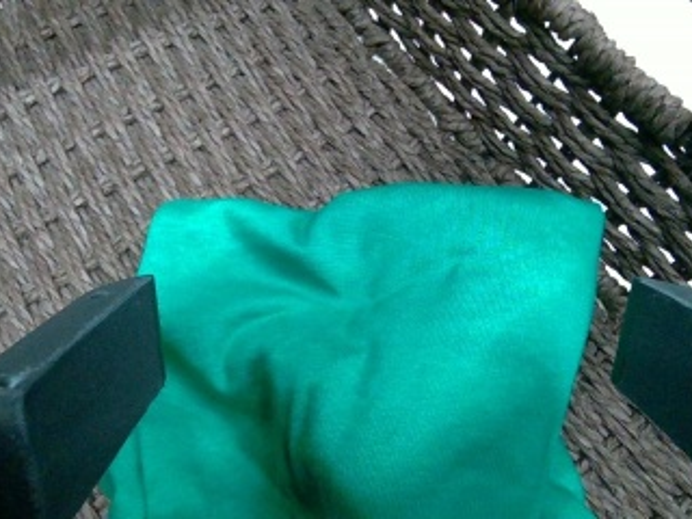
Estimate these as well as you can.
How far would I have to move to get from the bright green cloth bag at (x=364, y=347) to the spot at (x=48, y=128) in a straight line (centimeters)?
They're about 16.2 centimeters apart.
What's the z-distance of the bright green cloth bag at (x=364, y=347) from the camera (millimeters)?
Its depth is about 118 millimeters.
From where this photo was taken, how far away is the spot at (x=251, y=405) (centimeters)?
Depth: 12.3 centimeters.
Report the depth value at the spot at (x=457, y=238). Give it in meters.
About 0.127 meters.
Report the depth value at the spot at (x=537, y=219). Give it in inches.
Approximately 5.1 inches.
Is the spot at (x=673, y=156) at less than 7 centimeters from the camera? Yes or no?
No.
